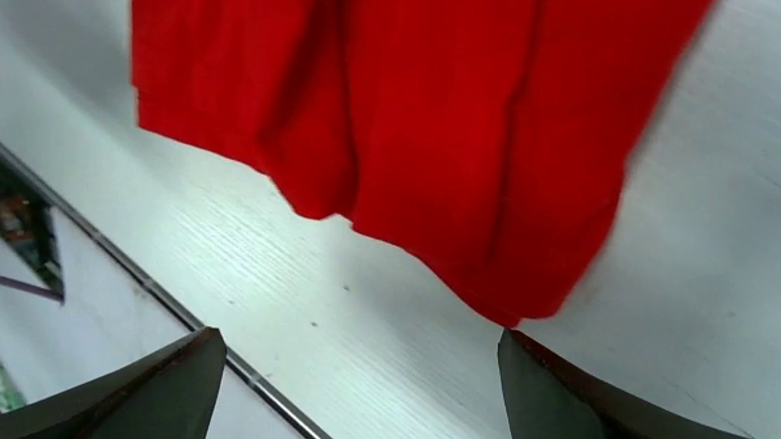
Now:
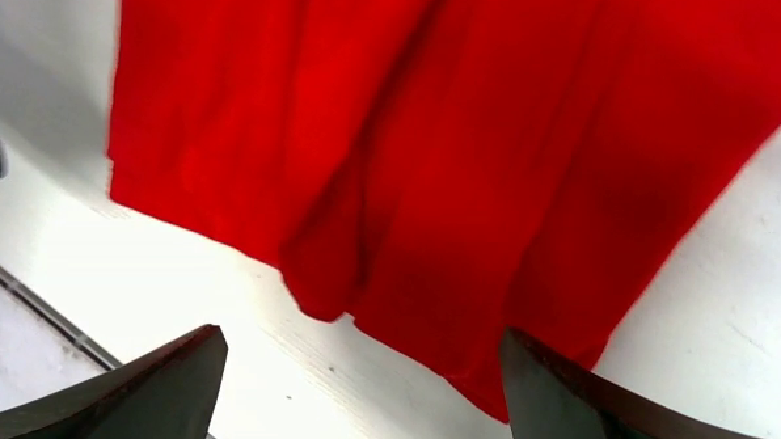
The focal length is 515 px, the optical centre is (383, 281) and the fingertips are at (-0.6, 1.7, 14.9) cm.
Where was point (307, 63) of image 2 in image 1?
out of view
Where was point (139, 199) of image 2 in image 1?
[162, 123]
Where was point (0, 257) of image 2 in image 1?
[84, 210]
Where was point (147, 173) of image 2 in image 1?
[165, 97]
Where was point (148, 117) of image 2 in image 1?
[159, 40]
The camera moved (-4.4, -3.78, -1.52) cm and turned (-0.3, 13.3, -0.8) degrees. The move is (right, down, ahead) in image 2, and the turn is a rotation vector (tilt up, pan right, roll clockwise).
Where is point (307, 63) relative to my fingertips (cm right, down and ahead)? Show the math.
Match in image 1: out of view, so can't triangulate
Estimated depth ≈ 15.1 cm
Right of the camera = (x − centre x) × depth / focal length = (307 − 383) × 15.1 / 515 = -2.2 cm
Down from the camera = (y − centre y) × depth / focal length = (63 − 281) × 15.1 / 515 = -6.4 cm
Offset = (right, down, depth) − fingertips = (-2.2, -6.4, 15.1) − (-0.6, 1.7, 14.9) = (-1.6, -8.1, 0.2) cm
Would the fingertips close on that exact spot? no
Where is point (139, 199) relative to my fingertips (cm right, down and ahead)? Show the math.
Match in image 1: (162, 123)
Lens distortion: small
Without the rotation = (162, 123) rotated by (0.3, -13.3, 0.8) degrees = (4, 93)
Shift in x = 4 − 139 = -135 px
Pixels from centre = 4 − 383 = -379 px
Depth = (focal length × move right − pixels from centre × move ahead) / shift = (515 × (-4.4) − (-379) × (-1.52)) / (-135) = (-2266 − 576.08) / (-135) = -2842.08 / (-135) = 21.1 cm
Right of the camera = (x − centre x) × depth / focal length = (139 − 383) × 21.1 / 515 = -10.0 cm
Down from the camera = (y − centre y) × depth / focal length = (199 − 281) × 21.1 / 515 = -3.4 cm
Offset = (right, down, depth) − fingertips = (-10.0, -3.4, 21.1) − (-0.6, 1.7, 14.9) = (-9.4, -5.1, 6.2) cm
Would the fingertips close on that exact spot? no
